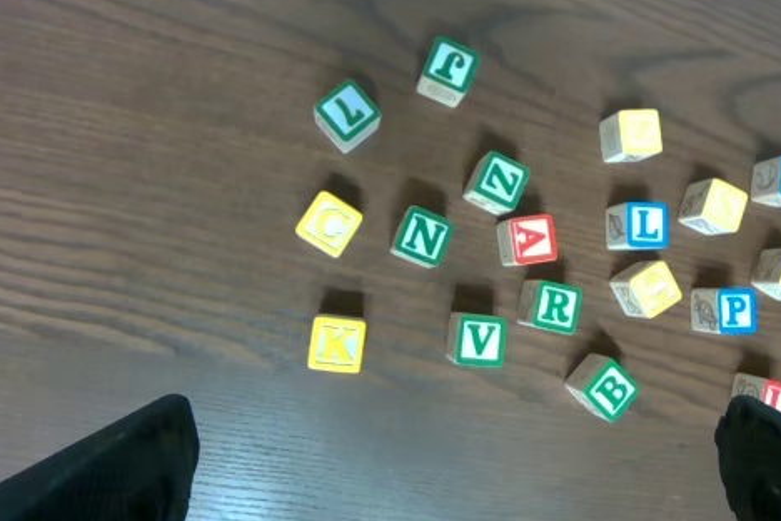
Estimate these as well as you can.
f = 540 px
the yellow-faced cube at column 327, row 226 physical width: 2.9 centimeters
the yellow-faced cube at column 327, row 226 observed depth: 32.1 centimeters
